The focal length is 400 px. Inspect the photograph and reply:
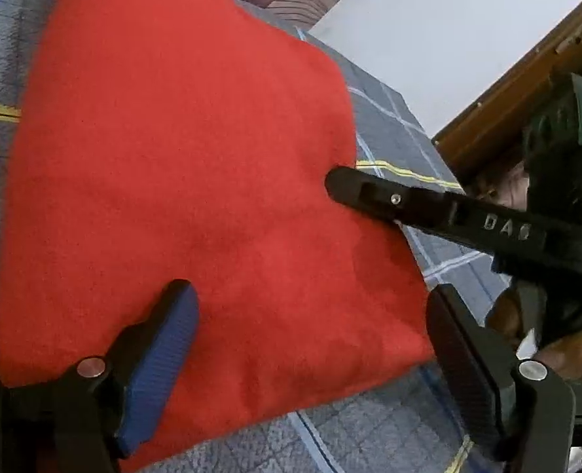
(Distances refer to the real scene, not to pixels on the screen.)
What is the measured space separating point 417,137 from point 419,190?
1.344 ft

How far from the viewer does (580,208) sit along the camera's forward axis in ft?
0.525

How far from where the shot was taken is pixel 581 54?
0.743 m

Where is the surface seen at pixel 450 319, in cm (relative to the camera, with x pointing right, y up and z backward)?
(3.9, -2.1, -9.4)

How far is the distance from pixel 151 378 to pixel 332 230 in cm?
12.8

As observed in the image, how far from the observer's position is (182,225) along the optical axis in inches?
4.97

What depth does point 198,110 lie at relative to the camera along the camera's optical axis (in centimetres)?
14.2

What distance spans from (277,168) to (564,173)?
0.488 ft

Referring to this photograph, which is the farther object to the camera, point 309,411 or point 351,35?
point 351,35

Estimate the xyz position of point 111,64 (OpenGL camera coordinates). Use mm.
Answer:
(-58, 53, -112)

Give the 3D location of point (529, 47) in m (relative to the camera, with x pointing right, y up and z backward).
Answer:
(0.486, 0.369, -0.652)

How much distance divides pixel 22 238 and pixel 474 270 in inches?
15.80

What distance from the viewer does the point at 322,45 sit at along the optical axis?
44.5cm

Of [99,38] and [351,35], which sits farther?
[351,35]

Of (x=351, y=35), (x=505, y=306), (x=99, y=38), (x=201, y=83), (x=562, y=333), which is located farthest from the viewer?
(x=351, y=35)

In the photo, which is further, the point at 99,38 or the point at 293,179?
the point at 293,179

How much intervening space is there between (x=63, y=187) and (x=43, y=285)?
27 mm

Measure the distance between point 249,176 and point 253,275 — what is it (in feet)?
0.131

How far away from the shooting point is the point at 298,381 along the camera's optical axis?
13.8 cm

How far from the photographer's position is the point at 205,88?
149mm

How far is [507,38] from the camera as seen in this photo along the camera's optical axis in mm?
603

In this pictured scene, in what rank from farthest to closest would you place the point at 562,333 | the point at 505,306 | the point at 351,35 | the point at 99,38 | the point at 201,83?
the point at 351,35 → the point at 505,306 → the point at 562,333 → the point at 201,83 → the point at 99,38

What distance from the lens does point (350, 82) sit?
1.467 feet
